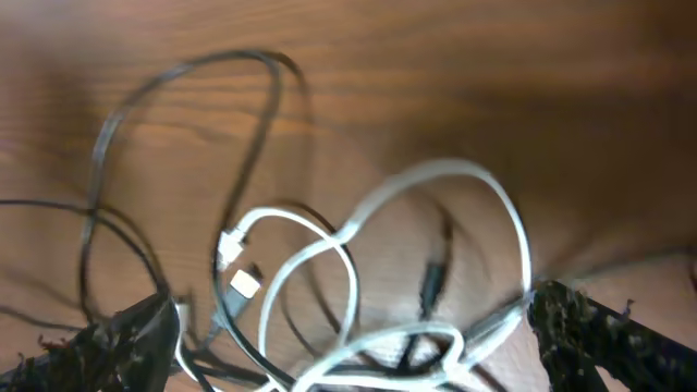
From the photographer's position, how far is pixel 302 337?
20.2 cm

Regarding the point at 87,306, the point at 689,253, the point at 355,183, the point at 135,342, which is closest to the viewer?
the point at 135,342

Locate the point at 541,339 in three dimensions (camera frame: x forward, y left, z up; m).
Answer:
(0.083, -0.047, -0.034)

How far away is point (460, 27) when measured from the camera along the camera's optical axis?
0.17 metres

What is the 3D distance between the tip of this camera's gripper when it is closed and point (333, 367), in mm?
115

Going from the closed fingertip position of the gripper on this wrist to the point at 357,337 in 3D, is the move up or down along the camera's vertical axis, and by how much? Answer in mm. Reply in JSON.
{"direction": "down", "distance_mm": 41}

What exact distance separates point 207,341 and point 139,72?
0.21 m

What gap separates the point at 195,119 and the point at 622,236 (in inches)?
9.90

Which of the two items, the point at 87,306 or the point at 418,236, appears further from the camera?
the point at 87,306

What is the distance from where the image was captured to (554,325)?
7.8 centimetres

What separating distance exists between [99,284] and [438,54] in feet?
0.98

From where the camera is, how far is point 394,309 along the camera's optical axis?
18.1cm

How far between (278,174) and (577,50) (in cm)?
16.4

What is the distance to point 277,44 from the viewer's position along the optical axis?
0.22 meters

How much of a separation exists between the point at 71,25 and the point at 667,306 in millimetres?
460

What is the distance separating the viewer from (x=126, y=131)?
0.28 metres

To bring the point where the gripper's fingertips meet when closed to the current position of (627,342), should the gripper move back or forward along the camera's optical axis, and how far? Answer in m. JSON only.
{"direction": "back", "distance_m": 0.031}

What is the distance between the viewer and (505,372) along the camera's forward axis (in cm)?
15.8

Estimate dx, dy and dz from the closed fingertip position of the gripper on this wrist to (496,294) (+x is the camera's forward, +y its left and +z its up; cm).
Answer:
(6.7, -7.0, -1.1)

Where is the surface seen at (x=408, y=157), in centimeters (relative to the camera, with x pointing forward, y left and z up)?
(18.2, -3.3, 1.9)

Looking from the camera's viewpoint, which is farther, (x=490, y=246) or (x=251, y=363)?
(x=251, y=363)

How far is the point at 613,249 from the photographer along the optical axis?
0.474ft

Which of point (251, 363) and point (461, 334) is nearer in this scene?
point (461, 334)

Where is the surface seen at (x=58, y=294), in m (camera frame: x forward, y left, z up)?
(0.302, 0.248, -0.086)

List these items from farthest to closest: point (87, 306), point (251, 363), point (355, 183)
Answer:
point (87, 306) > point (251, 363) > point (355, 183)

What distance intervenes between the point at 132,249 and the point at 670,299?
316 millimetres

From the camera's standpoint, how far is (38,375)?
0.06 meters
